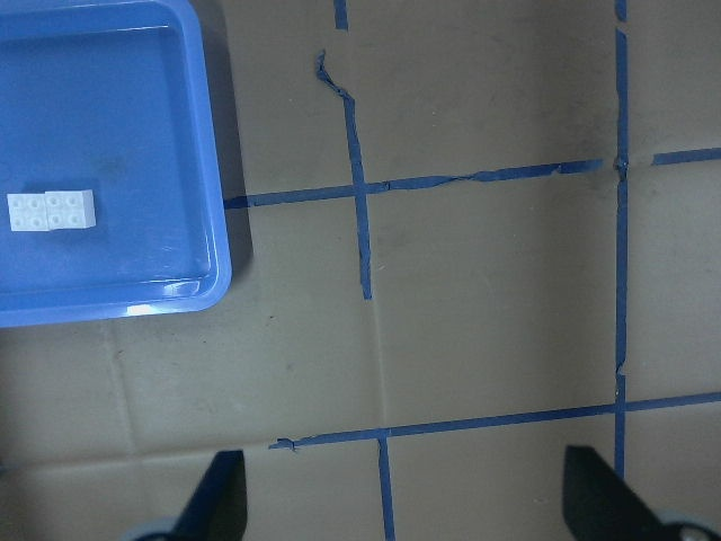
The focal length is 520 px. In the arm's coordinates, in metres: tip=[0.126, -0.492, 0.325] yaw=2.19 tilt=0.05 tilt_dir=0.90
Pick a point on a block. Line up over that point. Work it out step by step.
Block: pixel (28, 216)
Where the gripper would land: (371, 281)
Gap right in the image ≈ -0.293 m
Gap up in the image ≈ 0.065 m
Image right, in the arm's axes = (cos(yaw), sin(yaw)) = (cos(2.19), sin(2.19)) = (-0.580, 0.814)
Image up, in the arm's axes = (-sin(yaw), cos(yaw)) = (-0.814, -0.580)
Move = gap right × image right + gap up × image up = -0.293 × (-0.580, 0.814) + 0.065 × (-0.814, -0.580) = (0.117, -0.276) m
Goal = tip + move = (0.126, -0.492) + (0.117, -0.276) = (0.243, -0.768) m
Length of the move = √(0.117² + (-0.276)²) = 0.300 m
Lined up already (within 0.02 m)? 0.300 ≥ 0.02, so no
